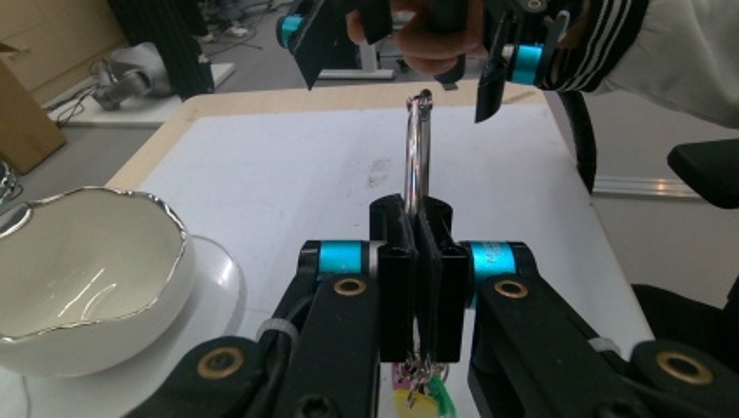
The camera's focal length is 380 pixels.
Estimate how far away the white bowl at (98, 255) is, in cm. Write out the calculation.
Real size ≈ 13.5 cm
Edges: (97, 188), (97, 370)
Size in the image = 370 - 188 = 182 px
Distance = focal length * real size / size in the image = 380 * 13.5 / 182 = 28.2 cm
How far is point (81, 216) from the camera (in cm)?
29.0
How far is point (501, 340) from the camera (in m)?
0.062
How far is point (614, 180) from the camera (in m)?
1.344
